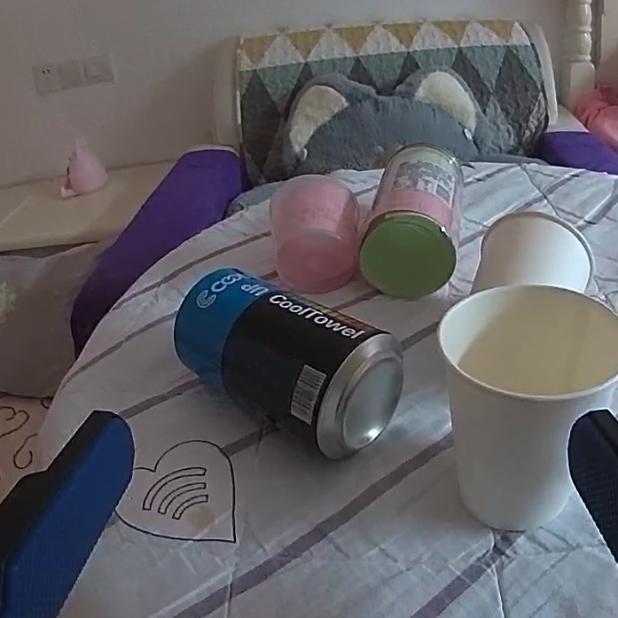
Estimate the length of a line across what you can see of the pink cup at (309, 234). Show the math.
True span ≈ 5.8 cm
Opposite edges: (271, 237), (358, 232)
Span in pixels = √((358 - 271)² + (237 - 232)²) = 87 px
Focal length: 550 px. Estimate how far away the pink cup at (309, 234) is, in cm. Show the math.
Distance = focal length · true span / span in pixels = 550 · 5.8 / 87 = 36.7 cm
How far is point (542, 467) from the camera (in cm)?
18.0
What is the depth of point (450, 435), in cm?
25.7
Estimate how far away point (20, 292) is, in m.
0.941
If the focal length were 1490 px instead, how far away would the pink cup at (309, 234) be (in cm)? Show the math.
Distance = focal length · true span / span in pixels = 1490 · 5.8 / 87 = 99.3 cm
